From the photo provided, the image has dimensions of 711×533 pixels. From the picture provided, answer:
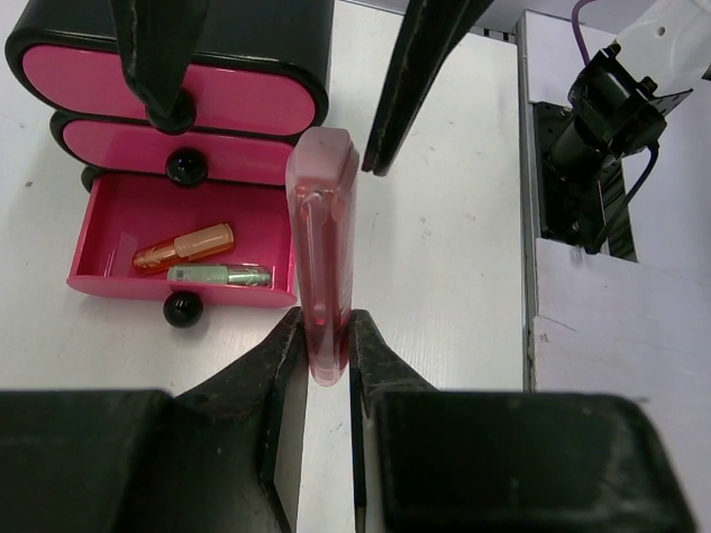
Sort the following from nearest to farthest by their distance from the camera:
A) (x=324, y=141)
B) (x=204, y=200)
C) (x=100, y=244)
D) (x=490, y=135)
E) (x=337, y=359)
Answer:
(x=324, y=141)
(x=337, y=359)
(x=100, y=244)
(x=204, y=200)
(x=490, y=135)

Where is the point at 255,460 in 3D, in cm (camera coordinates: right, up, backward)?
(-1.4, -2.7, -6.1)

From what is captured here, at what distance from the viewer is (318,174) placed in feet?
0.277

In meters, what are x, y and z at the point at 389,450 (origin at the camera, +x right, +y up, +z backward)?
(0.003, -0.014, -0.033)

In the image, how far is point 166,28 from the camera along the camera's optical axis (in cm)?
7.9

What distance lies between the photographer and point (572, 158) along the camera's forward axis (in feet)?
1.563

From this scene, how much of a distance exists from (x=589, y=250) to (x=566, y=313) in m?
0.083

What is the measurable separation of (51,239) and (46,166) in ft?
0.270

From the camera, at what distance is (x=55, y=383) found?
32.9 centimetres

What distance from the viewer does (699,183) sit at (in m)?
0.554

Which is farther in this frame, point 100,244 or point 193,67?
point 100,244

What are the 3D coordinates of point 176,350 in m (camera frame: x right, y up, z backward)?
(-0.146, -0.069, -0.355)

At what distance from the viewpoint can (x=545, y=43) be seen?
2.048 feet

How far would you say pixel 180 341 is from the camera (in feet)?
1.176

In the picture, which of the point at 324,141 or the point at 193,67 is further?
the point at 193,67

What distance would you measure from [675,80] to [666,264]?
0.209 m

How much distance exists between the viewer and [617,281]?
1.517 ft

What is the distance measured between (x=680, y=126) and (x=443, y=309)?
18.12 inches

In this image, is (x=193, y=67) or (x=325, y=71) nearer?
(x=193, y=67)

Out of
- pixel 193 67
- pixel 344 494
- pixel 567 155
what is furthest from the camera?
pixel 567 155

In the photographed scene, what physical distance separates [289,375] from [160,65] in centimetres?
6.5

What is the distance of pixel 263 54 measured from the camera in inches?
10.32

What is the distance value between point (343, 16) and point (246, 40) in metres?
0.377
